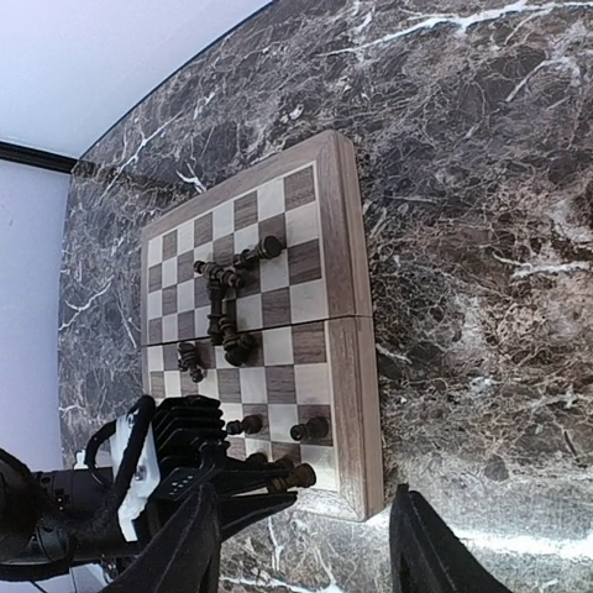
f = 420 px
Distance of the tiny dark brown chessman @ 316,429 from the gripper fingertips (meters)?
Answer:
0.186 meters
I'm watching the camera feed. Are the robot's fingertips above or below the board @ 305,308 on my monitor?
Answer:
below
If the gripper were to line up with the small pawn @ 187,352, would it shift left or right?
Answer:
left
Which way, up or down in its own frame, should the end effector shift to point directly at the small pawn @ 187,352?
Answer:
down
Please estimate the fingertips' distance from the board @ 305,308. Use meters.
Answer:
0.215 meters
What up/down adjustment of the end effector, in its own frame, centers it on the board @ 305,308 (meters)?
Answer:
0.051 meters down
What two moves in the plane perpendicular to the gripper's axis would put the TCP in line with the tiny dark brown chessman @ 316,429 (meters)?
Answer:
0.008 meters to the right; 0.112 meters down
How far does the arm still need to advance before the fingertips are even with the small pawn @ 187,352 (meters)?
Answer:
0.256 meters
